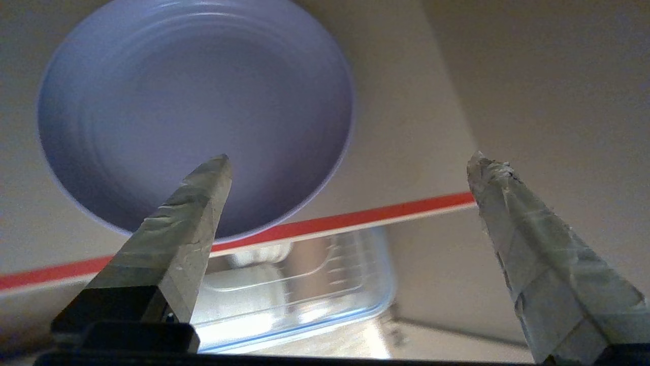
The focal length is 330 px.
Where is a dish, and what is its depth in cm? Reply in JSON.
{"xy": [195, 111], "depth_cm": 23.7}
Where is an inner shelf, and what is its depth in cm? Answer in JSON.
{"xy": [406, 147], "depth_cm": 24.4}
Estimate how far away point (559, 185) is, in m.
0.184
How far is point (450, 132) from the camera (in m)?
0.251
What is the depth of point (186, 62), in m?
0.249
